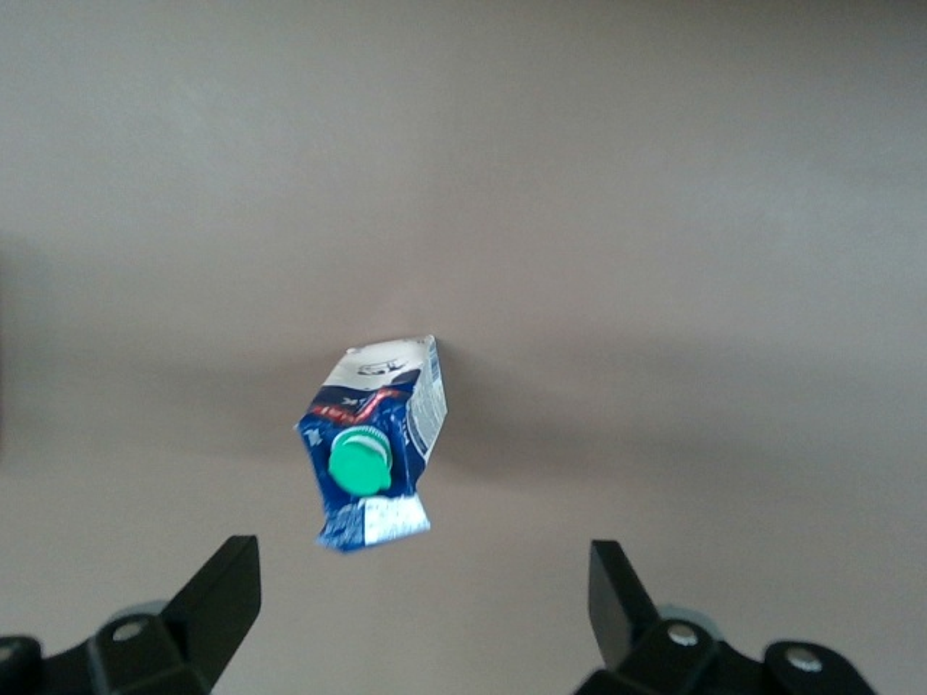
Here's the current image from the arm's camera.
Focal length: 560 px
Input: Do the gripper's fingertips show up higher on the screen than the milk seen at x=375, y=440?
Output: No.
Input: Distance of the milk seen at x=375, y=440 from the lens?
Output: It's about 0.295 m away.
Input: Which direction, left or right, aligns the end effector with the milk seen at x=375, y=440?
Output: My answer: left.
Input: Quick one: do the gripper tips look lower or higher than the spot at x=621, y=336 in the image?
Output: The gripper tips are lower in the image.
